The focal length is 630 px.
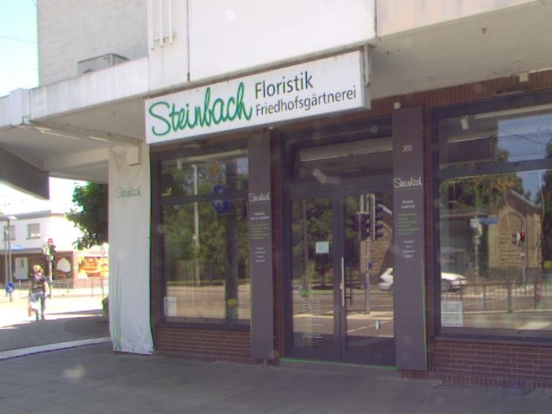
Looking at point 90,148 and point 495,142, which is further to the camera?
point 90,148

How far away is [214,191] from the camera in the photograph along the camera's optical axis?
34.8 feet

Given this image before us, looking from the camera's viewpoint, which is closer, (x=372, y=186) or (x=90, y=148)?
(x=372, y=186)

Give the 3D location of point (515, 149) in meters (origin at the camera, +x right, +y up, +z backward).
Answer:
(3.71, 0.88, -9.42)

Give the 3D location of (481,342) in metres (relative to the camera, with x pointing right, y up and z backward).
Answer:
(2.27, -1.43, -6.59)

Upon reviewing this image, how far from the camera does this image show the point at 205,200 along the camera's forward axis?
974 cm

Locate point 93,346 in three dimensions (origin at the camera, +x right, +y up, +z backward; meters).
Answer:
(-3.28, -2.49, -12.02)

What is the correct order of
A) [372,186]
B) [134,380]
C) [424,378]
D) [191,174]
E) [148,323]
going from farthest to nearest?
[191,174]
[148,323]
[134,380]
[372,186]
[424,378]

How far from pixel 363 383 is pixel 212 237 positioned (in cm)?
487

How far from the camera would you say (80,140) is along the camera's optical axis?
10.7 metres

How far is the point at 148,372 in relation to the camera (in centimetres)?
877

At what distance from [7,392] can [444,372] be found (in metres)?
5.48

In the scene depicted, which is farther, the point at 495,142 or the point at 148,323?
the point at 148,323

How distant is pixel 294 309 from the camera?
28.6 feet

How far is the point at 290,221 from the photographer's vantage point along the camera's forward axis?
8663 millimetres

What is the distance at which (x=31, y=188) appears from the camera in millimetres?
12493

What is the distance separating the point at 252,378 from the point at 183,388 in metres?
0.84

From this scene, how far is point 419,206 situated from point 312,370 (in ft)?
8.39

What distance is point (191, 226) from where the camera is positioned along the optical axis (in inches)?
429

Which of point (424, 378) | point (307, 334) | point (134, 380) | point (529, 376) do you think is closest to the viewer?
point (529, 376)

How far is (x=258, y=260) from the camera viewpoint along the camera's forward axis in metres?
8.71

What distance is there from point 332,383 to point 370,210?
329 inches

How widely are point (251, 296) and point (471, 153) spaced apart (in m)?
4.00
